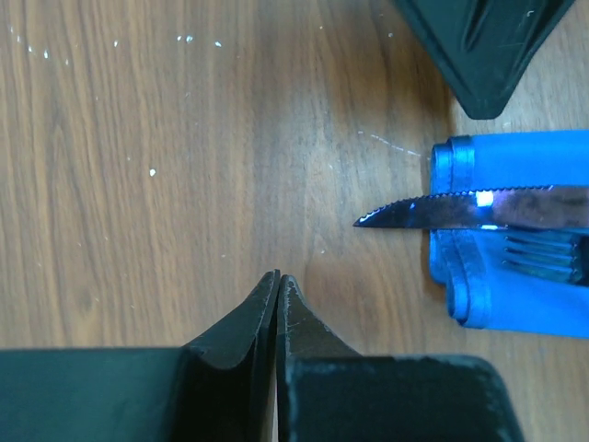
Query: Which is the more faraway one, the spot at pixel <19, 176> or the spot at pixel <206, 198>? Answer in a sentence.
Result: The farther one is the spot at pixel <19, 176>.
Query: If you measured straight from the spot at pixel <259, 325> to the spot at pixel <268, 138> with a ruler, what would you get? Answer in a sentence.
Result: I get 13.3 centimetres.
Query: Could you work out the distance between the spot at pixel <19, 176> and the spot at pixel <409, 105>? Tell me briefly.
Result: Best guess: 25.7 centimetres.
Query: Depth check: is the spot at pixel <409, 105> in front of the spot at pixel <461, 84> from the camera's point of view?
Result: no
Query: Give me the range from the camera to the spot at pixel <268, 138>. Tell me briefly.
Result: Around 20.1 centimetres.
